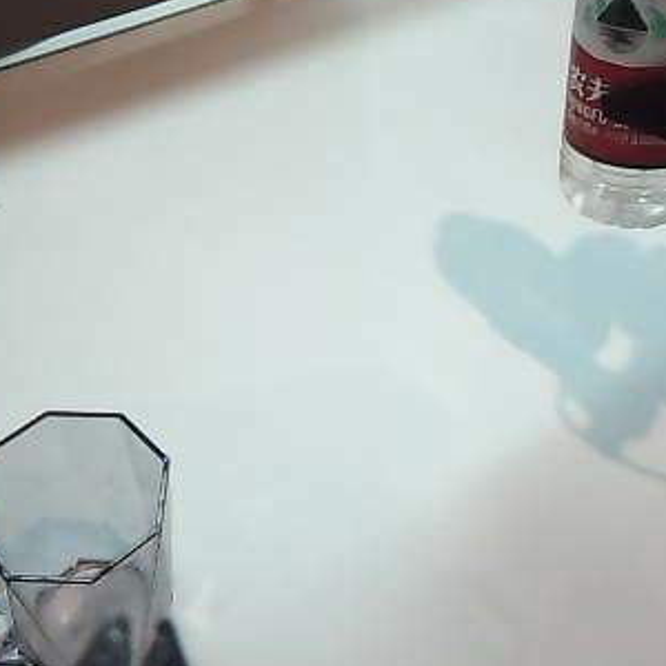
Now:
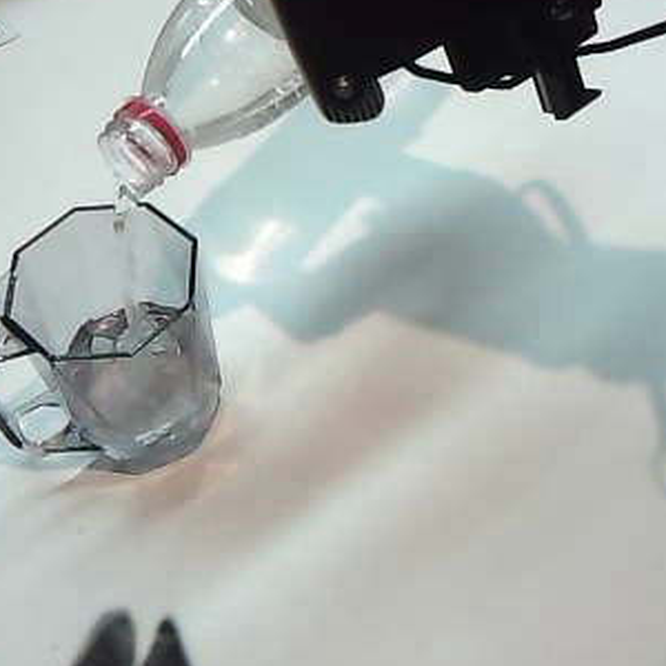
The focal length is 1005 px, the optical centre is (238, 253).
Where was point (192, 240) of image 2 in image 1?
[163, 460]
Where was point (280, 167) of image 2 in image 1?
[246, 372]
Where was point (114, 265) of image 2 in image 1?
[82, 475]
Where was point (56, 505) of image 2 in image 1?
out of view
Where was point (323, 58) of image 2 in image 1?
moved
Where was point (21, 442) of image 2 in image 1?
out of view
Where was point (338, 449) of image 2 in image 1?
out of view
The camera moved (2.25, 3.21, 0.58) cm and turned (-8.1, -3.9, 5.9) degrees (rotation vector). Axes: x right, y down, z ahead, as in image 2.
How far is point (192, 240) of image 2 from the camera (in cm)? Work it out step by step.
Match in image 1: (163, 460)
Lens distortion: small
Corrected for the turn = (163, 460) rotated by (8.1, 3.9, -5.9) degrees = (246, 318)
Parallax in y = 318 − 240 = 78 px
Pixels from centre = 318 − 253 = 65 px
Depth = (focal length × move down − pixels from centre × move ahead) ÷ parallax = (1005 × 3.21 − 65 × 0.58) ÷ 78 = (3226.05 − 37.7) ÷ 78 = 3188.35 ÷ 78 = 40.9 cm
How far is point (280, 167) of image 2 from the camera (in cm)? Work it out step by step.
Match in image 1: (246, 372)
Lens distortion: small
Corrected for the turn = (246, 372) rotated by (8.1, 3.9, -5.9) degrees = (319, 225)
Parallax in y = 225 − 167 = 58 px
Pixels from centre = 225 − 253 = -28 px
Depth = (focal length × move down − pixels from centre × move ahead) ÷ parallax = (1005 × 3.21 − (-28) × 0.58) ÷ 58 = (3226.05 − (-16.24)) ÷ 58 = 3242.29 ÷ 58 = 55.9 cm
